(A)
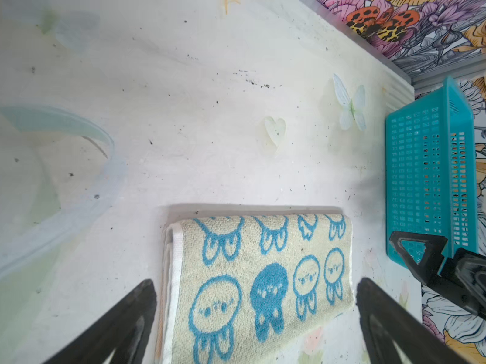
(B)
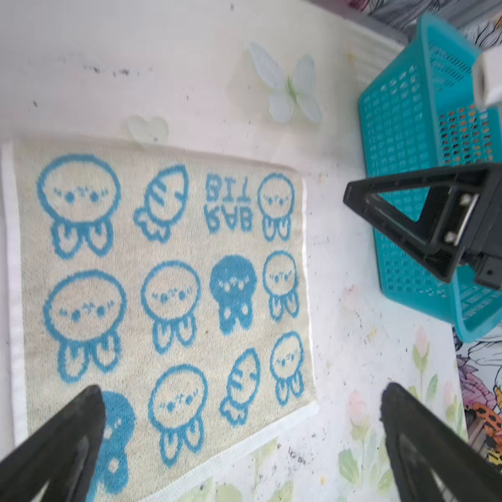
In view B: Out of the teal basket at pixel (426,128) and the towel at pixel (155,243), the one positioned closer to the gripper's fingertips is the towel.
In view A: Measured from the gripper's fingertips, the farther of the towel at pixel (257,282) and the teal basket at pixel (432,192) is the teal basket.
